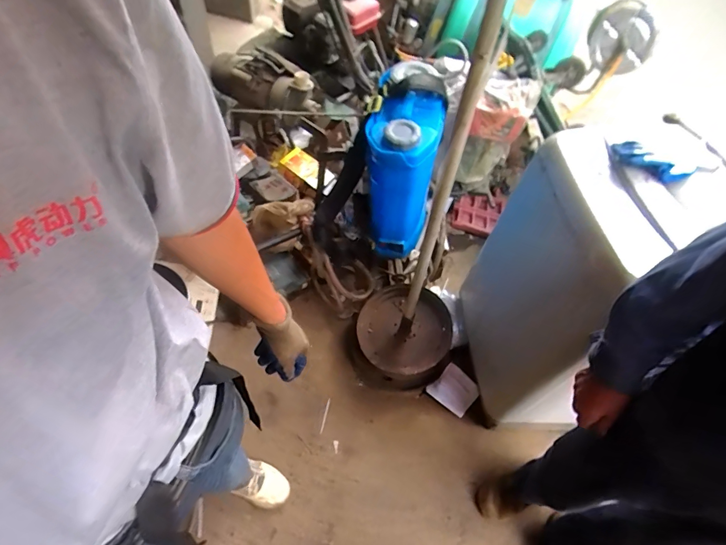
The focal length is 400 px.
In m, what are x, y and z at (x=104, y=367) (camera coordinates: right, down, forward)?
(-0.188, 0.069, 0.290)

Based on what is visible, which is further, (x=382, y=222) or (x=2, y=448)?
(x=382, y=222)

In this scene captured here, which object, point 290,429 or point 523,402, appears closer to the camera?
point 523,402

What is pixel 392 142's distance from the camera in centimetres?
98.8

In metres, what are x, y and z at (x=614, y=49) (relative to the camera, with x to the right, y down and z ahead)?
(1.025, -0.907, 1.621)

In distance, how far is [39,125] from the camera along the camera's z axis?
0.178 m

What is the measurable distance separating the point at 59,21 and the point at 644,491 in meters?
0.915

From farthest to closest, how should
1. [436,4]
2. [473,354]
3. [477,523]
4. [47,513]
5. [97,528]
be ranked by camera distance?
[436,4] > [473,354] > [477,523] > [97,528] > [47,513]

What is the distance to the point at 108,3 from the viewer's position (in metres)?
0.183

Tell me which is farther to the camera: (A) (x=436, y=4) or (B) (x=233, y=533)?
(A) (x=436, y=4)

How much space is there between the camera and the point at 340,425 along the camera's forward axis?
1.317 m

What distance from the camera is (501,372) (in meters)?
1.259

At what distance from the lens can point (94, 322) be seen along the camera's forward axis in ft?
0.835

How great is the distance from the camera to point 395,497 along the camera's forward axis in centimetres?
120.9

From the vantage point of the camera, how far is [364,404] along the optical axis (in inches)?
53.30

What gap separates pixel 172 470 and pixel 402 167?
83.8cm

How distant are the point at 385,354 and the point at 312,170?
926mm

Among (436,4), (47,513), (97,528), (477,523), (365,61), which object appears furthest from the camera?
(436,4)

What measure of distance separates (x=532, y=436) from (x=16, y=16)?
4.858ft

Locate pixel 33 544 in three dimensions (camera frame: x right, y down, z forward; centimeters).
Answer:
(-23.7, 19.6, 28.7)

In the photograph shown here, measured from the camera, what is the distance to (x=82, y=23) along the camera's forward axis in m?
0.180

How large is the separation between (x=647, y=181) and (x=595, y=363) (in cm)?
43.3

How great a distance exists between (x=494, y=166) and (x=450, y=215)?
1.170 ft
